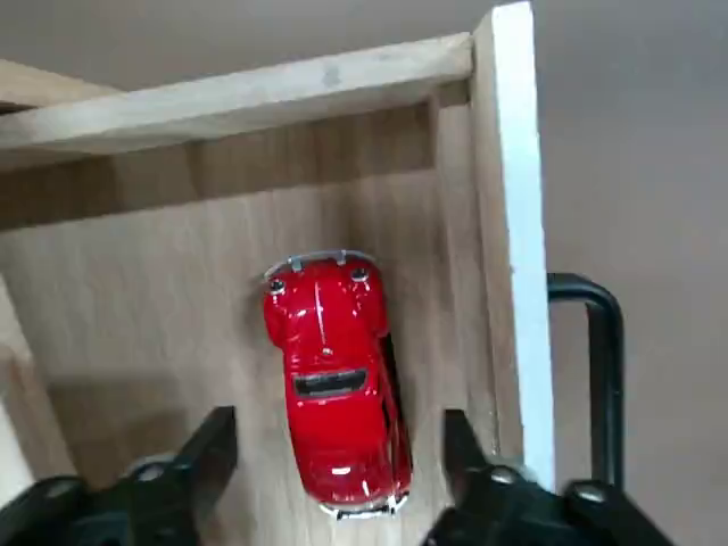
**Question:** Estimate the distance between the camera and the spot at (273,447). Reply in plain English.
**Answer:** The depth is 19 cm.

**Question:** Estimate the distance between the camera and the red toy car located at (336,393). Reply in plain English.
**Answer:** The depth is 15 cm.

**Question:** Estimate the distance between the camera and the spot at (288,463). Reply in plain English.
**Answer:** The depth is 19 cm.

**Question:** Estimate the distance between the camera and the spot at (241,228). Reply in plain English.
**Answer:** The depth is 17 cm.

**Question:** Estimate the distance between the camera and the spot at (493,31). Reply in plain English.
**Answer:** The depth is 10 cm.

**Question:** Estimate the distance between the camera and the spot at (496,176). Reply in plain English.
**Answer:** The depth is 11 cm.

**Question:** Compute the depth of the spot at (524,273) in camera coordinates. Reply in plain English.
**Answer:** The camera is 11 cm from the spot at (524,273).

